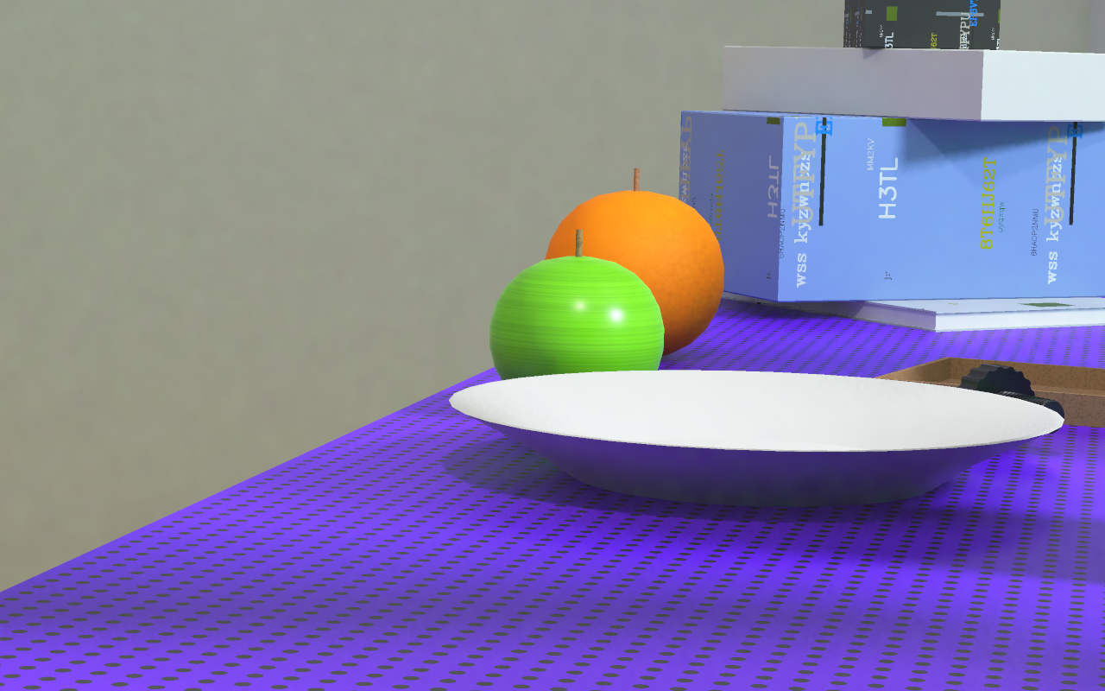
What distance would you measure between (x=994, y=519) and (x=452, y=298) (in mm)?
3739

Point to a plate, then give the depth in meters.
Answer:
[755,425], 0.905 meters

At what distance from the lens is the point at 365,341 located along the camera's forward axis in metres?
4.404

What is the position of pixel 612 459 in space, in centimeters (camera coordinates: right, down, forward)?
(1.8, 3.4, 77.4)

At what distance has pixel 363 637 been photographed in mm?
595

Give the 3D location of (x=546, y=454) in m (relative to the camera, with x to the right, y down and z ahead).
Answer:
(-0.002, 0.034, 0.810)

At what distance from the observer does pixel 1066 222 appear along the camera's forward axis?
1415 mm

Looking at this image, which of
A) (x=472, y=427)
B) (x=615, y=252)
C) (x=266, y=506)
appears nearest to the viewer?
(x=266, y=506)

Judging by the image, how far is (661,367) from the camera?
1.140 metres

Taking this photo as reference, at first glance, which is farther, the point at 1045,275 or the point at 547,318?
the point at 1045,275

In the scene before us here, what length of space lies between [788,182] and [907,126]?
7.5 centimetres

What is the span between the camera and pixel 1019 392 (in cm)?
92.1

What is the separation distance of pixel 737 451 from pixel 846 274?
0.632 metres

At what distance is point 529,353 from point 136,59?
326.3cm

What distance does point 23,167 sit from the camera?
13.189ft

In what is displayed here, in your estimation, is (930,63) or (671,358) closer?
(671,358)

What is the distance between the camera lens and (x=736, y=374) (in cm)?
93.3

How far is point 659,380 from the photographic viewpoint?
3.035 feet
